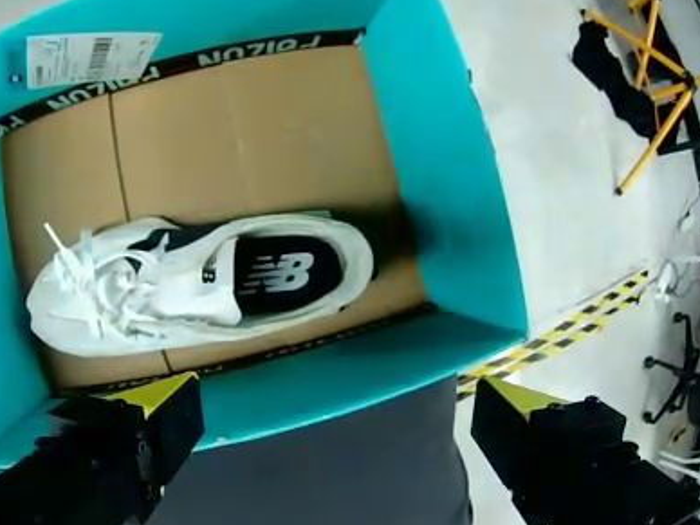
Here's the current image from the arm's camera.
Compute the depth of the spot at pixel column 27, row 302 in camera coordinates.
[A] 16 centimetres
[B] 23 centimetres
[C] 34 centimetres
B

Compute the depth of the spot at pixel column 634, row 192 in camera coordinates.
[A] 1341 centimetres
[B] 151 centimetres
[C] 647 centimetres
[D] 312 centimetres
B

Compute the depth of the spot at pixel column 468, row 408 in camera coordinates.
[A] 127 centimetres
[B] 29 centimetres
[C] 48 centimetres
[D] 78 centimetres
A

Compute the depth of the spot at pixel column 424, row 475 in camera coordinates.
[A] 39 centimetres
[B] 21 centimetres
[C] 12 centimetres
A

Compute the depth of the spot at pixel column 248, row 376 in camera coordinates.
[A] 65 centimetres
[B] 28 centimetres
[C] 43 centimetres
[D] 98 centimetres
B

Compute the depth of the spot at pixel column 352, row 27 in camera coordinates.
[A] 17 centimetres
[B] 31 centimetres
B

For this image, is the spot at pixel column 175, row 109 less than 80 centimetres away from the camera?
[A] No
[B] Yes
B

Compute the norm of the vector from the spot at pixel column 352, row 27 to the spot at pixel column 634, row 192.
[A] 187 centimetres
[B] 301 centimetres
A

